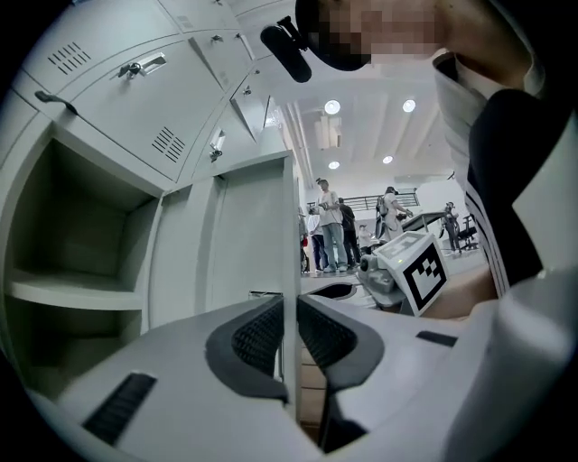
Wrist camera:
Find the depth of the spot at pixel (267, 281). 12.4 cm, roughly.
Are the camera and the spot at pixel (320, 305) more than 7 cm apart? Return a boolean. True
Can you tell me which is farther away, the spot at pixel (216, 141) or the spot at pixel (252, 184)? It would be the spot at pixel (216, 141).
